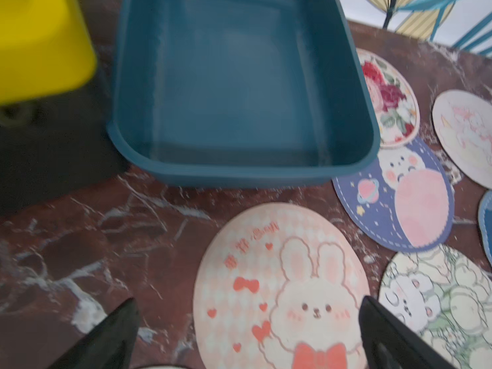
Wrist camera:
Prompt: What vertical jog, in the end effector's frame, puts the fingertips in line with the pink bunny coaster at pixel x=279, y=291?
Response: down by 102mm

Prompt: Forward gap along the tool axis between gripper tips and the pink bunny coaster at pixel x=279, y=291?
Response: 86mm

